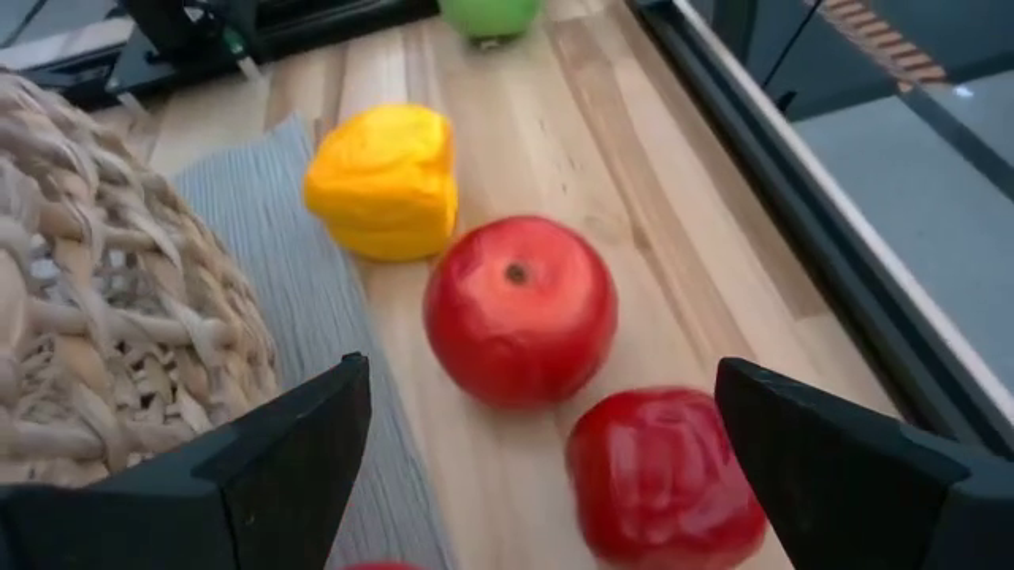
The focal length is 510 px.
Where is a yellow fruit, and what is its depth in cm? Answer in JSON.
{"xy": [384, 178], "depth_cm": 24.5}
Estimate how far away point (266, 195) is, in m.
0.333
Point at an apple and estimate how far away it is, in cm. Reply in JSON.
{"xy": [522, 311], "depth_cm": 17.9}
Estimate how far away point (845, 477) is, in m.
0.073
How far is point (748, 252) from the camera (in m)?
0.251
